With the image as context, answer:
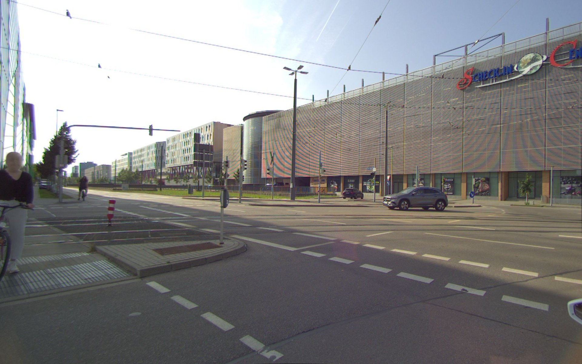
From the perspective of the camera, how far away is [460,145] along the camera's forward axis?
166 feet

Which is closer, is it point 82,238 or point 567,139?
point 82,238

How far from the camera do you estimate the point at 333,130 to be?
72188mm

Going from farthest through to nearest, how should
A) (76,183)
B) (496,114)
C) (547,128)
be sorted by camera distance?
(496,114) → (547,128) → (76,183)

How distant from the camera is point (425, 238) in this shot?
796cm

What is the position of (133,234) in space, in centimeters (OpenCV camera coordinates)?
(-415, 124, 773)

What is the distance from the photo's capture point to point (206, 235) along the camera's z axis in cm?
782

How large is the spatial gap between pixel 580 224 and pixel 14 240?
57.0 feet

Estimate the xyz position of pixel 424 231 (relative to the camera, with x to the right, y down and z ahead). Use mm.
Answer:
(4079, 1407, 9252)

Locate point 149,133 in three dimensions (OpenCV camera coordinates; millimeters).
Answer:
(-11628, -3925, 24125)

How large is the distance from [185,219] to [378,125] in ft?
189

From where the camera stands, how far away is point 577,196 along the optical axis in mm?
39938

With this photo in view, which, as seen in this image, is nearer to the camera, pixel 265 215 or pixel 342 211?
pixel 265 215

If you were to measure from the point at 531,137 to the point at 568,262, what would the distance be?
159ft

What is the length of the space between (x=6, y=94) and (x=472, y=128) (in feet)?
213

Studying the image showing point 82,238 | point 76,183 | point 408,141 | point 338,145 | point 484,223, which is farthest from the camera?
point 338,145

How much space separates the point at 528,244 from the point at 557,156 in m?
45.8

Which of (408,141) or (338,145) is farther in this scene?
(338,145)

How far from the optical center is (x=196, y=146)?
28.5m

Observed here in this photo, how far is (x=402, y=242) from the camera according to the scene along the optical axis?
7385 mm

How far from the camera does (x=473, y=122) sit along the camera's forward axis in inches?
1936

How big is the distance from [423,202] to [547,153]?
115 ft

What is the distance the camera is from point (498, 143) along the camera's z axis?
152 feet
